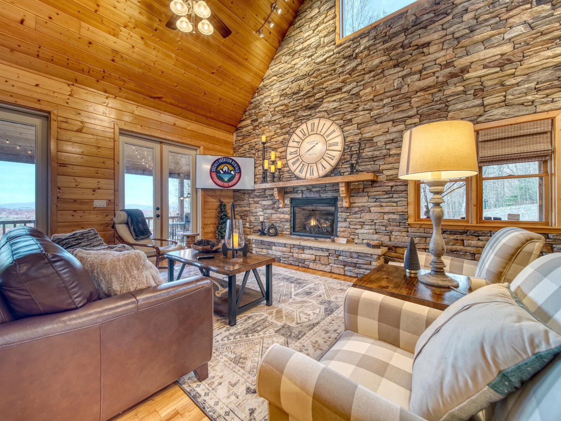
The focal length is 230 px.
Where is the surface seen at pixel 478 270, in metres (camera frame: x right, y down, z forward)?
(1.44, 0.44, 1.67)

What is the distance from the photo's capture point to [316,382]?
671mm

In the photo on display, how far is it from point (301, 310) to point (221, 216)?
3355 mm

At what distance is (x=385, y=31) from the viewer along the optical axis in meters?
3.46

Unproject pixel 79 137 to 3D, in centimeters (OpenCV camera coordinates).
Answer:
(-303, -111, 337)

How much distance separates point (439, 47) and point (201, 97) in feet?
13.0

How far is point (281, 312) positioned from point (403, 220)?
86.4 inches

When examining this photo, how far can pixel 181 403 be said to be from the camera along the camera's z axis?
51.1 inches

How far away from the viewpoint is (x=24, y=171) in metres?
3.07

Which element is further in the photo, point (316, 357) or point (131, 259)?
point (316, 357)

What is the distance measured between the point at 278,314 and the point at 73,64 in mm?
4374

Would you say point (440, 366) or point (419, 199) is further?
point (419, 199)

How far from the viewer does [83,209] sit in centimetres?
342

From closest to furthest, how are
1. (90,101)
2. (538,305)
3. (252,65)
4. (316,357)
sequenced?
1. (538,305)
2. (316,357)
3. (90,101)
4. (252,65)

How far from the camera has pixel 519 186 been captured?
2711mm

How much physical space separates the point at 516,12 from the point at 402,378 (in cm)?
407

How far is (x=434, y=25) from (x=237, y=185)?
13.4ft

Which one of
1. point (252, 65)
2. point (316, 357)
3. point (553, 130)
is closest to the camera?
point (316, 357)

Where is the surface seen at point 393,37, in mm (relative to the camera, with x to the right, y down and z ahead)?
(1673, -2567, 3390)

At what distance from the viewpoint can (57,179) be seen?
3.19 meters

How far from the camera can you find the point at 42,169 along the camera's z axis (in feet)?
10.4

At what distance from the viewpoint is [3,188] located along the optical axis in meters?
2.94

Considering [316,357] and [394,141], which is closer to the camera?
[316,357]
